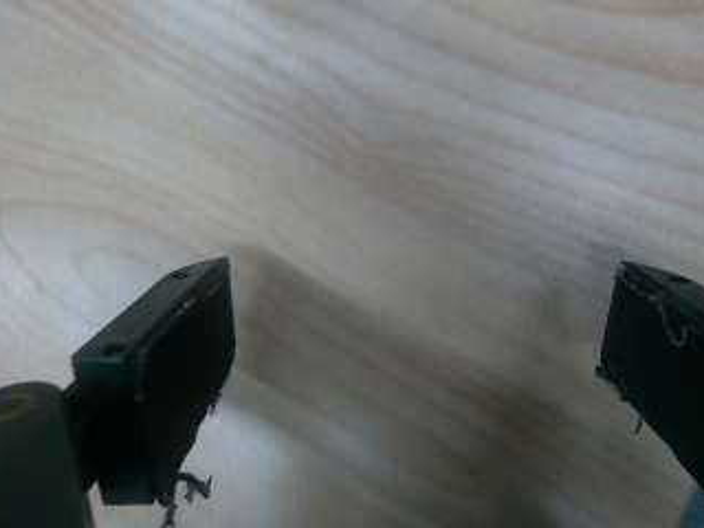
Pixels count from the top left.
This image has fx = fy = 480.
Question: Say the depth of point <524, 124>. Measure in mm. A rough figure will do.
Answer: 112

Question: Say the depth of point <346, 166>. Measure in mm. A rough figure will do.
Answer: 112

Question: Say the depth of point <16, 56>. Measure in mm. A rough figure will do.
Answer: 115

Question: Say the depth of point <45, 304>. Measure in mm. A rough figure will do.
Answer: 111

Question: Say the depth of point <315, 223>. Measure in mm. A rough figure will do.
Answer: 111

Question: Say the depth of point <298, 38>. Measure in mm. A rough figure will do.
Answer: 115

